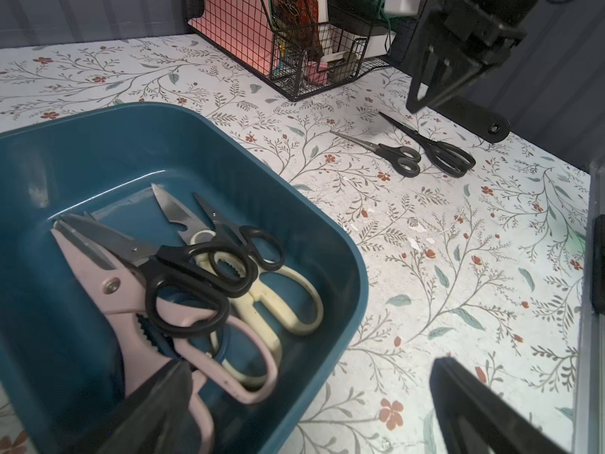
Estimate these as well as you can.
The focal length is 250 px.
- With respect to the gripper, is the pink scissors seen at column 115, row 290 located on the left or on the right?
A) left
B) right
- A)
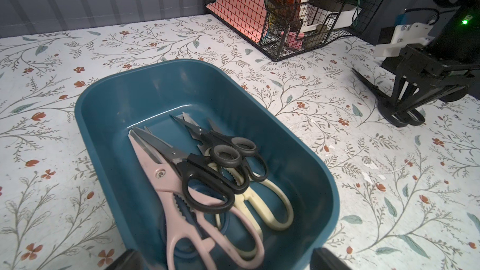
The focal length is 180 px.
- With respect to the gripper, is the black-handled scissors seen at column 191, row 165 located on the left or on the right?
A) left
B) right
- A)
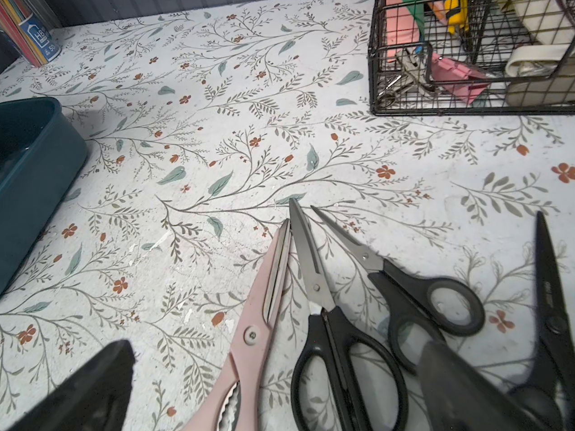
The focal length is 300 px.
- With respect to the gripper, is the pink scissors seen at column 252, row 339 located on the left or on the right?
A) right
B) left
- B)
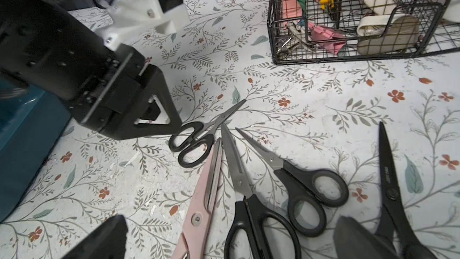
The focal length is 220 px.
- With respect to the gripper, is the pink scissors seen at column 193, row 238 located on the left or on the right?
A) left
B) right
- A)
